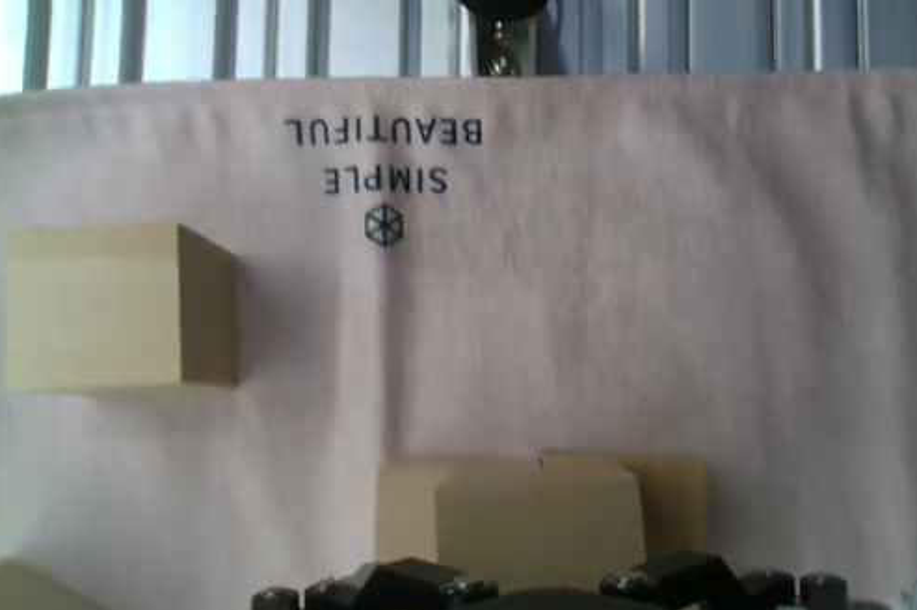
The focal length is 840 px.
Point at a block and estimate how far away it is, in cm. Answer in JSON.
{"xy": [121, 289], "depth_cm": 29.7}
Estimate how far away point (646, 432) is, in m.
0.360
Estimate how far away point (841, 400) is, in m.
0.365
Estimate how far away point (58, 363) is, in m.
0.295
